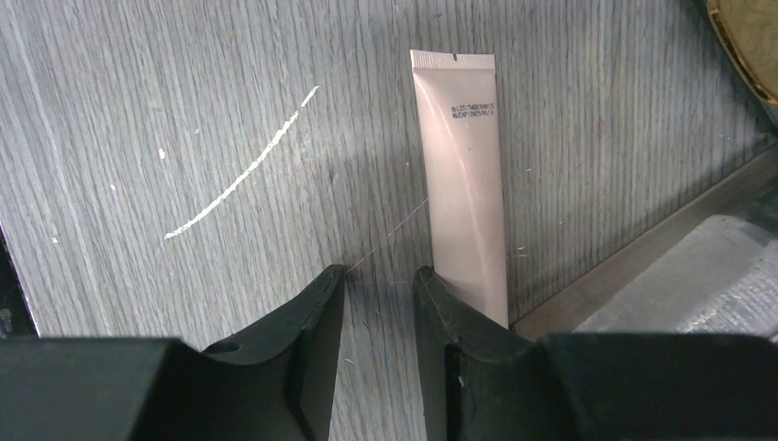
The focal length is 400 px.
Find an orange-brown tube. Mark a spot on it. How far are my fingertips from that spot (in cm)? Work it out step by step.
Where the fingertips would meet: at (376, 273), depth ≈ 14.9 cm
Orange-brown tube: at (455, 83), depth ≈ 11.6 cm
Ahead = object depth - fingertip depth = 11.6 - 14.9 = -3.3 cm
Right of the fingertips ≈ 2.4 cm
Down from the fingertips ≈ -6.0 cm
Distance = sqrt(ahead^2 + right^2 + down^2) = sqrt((-3.3)^2 + 2.4^2 + (-6.0)^2) = 7.3 cm
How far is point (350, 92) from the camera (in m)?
0.136
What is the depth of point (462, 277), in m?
0.133
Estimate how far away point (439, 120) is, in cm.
11.5
